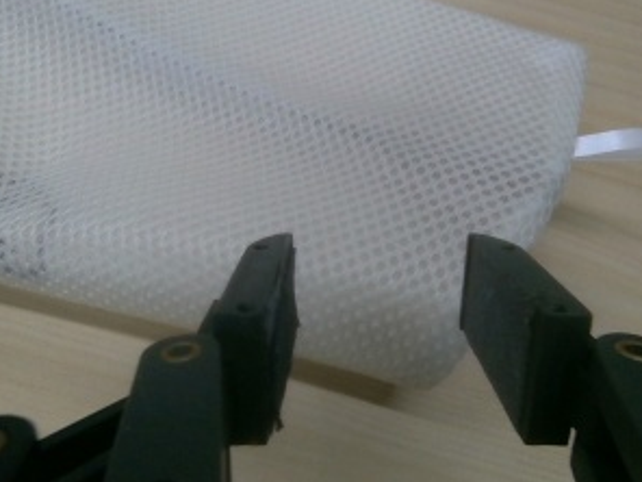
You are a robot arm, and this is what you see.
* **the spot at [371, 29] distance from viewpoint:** 21.5 cm
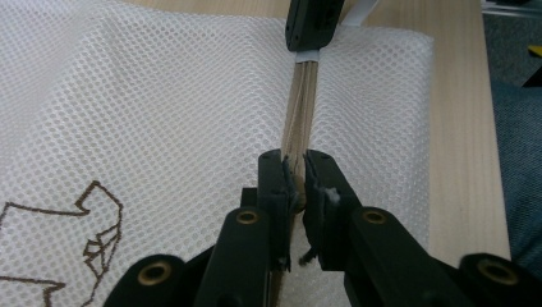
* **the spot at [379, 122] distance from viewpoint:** 15.0 cm
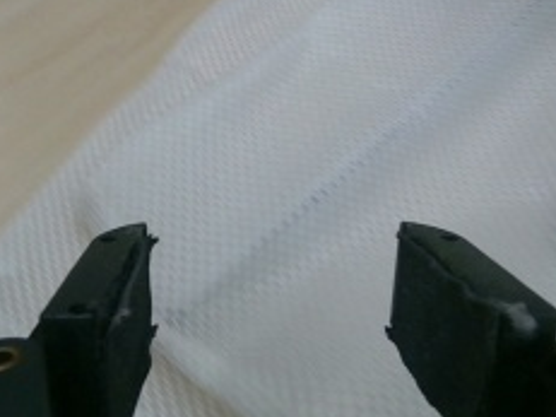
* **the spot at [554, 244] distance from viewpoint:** 21.3 cm
